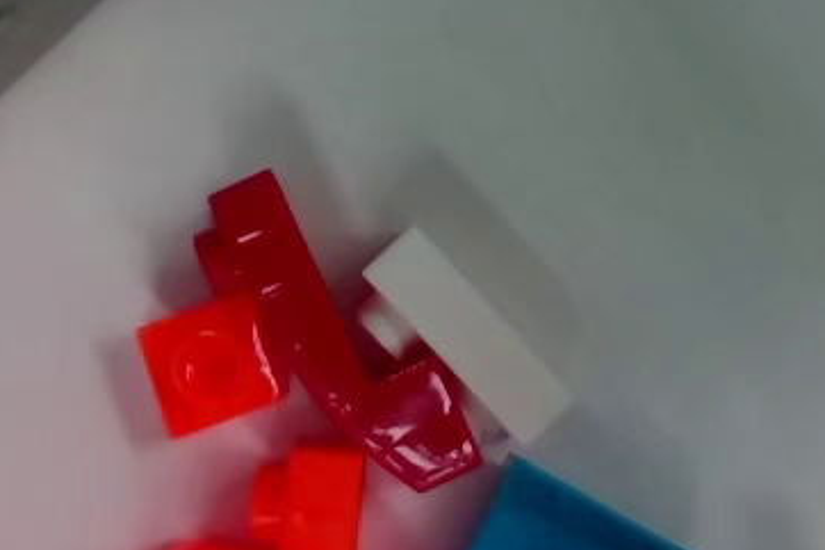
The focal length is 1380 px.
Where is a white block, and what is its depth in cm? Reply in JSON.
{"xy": [413, 272], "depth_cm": 18.3}
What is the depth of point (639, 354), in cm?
19.8
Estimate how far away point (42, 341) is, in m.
0.189
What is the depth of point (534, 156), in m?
0.200
